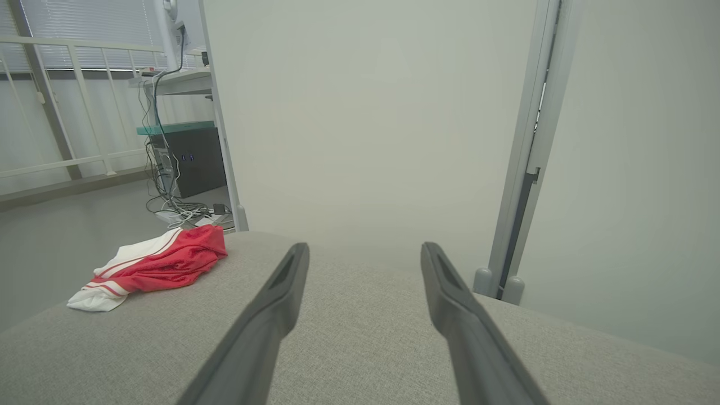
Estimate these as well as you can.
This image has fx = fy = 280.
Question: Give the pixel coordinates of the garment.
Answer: (152, 264)

